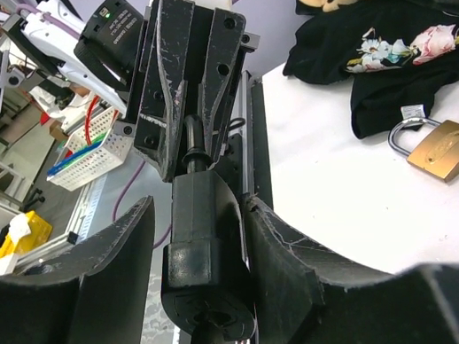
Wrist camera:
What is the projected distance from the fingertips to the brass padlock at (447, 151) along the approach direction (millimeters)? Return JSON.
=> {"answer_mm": 166}
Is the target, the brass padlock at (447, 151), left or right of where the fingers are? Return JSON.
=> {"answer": "right"}
